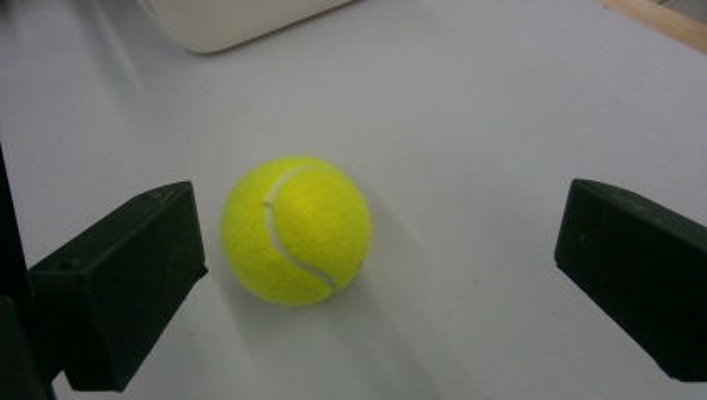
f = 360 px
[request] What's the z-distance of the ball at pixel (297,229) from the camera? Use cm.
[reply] 13.6 cm
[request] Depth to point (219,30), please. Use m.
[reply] 0.276 m
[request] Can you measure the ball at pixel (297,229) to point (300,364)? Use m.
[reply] 0.071 m
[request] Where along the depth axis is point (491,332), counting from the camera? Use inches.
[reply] 6.8 in
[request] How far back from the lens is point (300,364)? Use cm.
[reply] 16.5 cm
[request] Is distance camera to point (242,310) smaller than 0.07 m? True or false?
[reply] False
